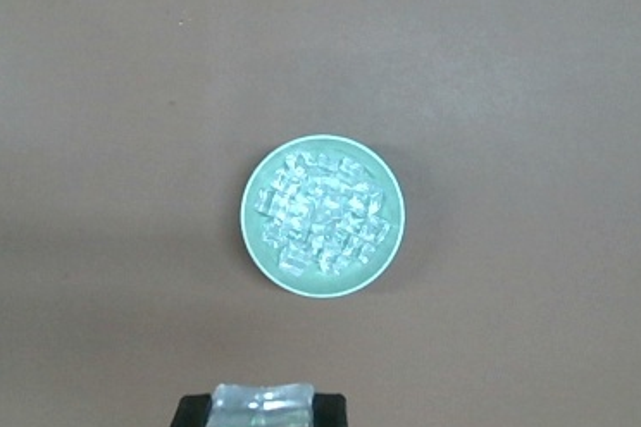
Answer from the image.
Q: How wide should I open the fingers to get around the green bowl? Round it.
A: It measures about 5 inches.
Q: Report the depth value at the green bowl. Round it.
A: It's 23 inches away.
